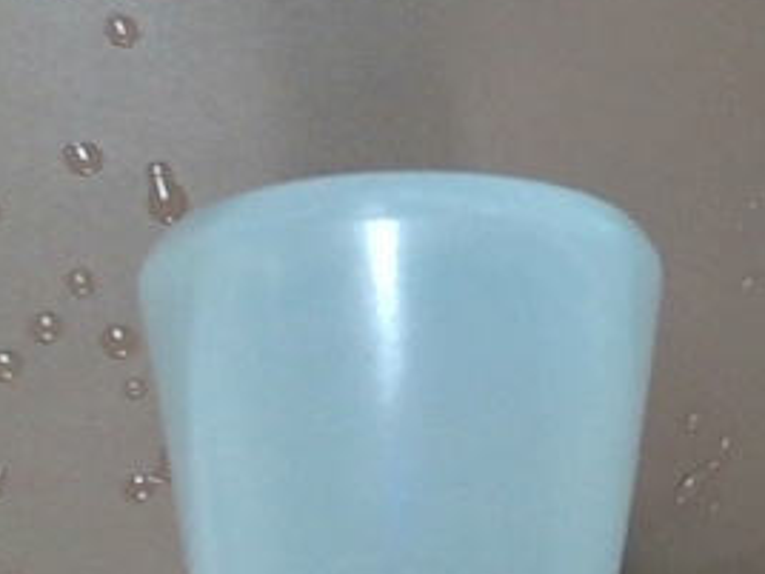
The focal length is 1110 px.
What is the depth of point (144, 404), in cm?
34.3
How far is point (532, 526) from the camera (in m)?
0.125
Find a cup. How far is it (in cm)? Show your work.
Position in the image: (398, 355)
Endpoints: (186, 555), (620, 555)
Span in the image = 620 - 186 = 434 px
True span ≈ 5.2 cm
Distance from the camera = focal length × true span / span in the image = 1110 × 5.2 / 434 = 13.3 cm
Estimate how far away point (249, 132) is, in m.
0.348
